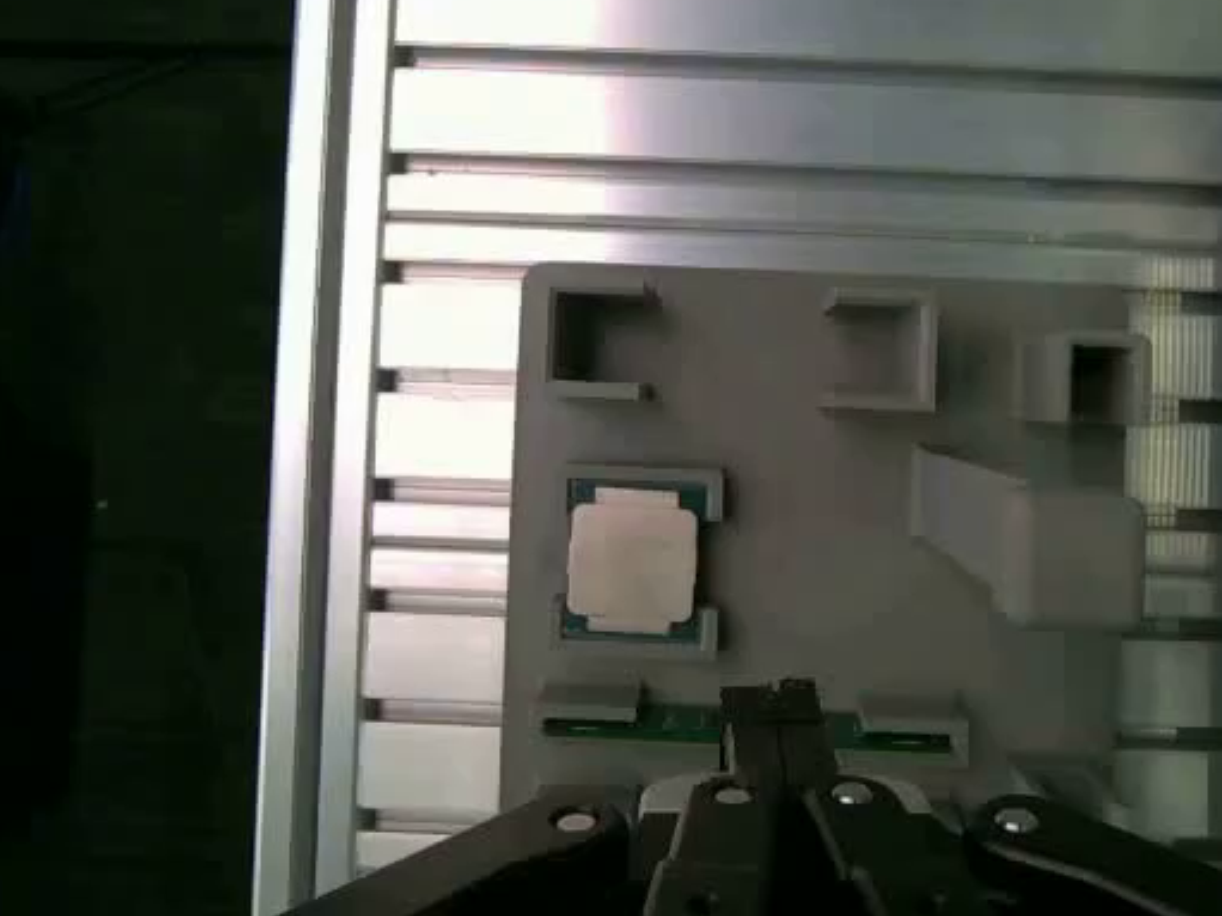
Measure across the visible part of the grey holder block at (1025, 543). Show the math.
True size ≈ 2.8 cm
Edge pixels: (1008, 617), (1038, 489)
Size in the image = sqrt((1038 - 1008)^2 + (617 - 489)^2) = 131 px
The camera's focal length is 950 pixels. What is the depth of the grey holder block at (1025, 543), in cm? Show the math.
Distance = focal length * true size / size in the image = 950 * 2.8 / 131 = 20.3 cm
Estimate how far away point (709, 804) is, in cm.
11.1
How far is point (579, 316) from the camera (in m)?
0.332
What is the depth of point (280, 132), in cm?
119.5
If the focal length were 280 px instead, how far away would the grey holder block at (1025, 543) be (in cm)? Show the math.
Distance = focal length * true size / size in the image = 280 * 2.8 / 131 = 6.0 cm
